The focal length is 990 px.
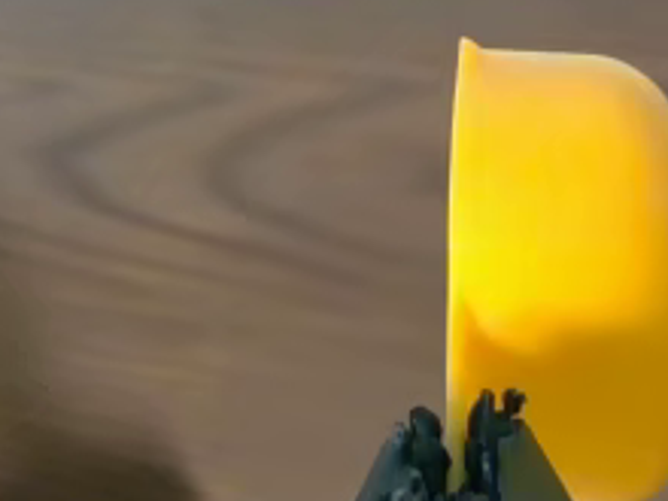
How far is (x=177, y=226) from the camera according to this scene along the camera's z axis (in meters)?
0.437

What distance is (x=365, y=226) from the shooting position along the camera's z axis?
1.304ft

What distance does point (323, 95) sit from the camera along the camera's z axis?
1.406ft

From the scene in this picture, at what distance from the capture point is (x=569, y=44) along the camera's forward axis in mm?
386

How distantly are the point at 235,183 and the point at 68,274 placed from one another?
0.287 feet

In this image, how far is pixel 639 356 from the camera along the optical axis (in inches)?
4.28

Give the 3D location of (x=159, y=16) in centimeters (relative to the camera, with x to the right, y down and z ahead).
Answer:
(-8.5, -11.6, 48.8)

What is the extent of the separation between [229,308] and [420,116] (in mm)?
111

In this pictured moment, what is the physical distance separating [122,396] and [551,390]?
334 millimetres

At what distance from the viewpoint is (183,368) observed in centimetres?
41.2

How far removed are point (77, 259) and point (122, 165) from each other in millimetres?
47

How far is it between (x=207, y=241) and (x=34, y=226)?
0.315ft

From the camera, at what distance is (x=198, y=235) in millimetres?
431

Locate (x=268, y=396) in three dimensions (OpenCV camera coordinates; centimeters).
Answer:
(-2.4, 5.5, 39.1)

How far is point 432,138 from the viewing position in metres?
0.397

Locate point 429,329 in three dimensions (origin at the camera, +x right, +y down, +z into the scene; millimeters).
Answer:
(37, 29, 371)

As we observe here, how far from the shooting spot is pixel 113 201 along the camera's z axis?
45.8 cm
